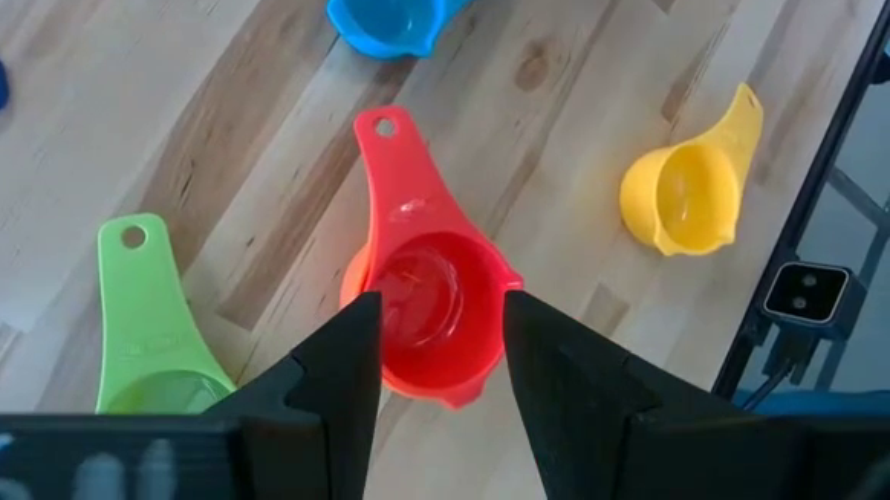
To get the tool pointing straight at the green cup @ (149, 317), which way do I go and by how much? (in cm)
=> 12.4 cm left / 5.6 cm down
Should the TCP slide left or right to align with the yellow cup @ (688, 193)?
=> Right
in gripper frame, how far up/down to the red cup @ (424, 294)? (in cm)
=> 7.1 cm down
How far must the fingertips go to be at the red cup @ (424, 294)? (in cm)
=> About 16.4 cm
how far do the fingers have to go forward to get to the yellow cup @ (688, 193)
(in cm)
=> About 23.2 cm
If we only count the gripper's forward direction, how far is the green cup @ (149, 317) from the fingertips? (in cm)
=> About 9.5 cm
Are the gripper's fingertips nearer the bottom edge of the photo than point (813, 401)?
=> No
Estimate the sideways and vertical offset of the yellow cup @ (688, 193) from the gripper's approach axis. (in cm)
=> 18.6 cm right / 3.7 cm down
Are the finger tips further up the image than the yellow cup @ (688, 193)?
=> No
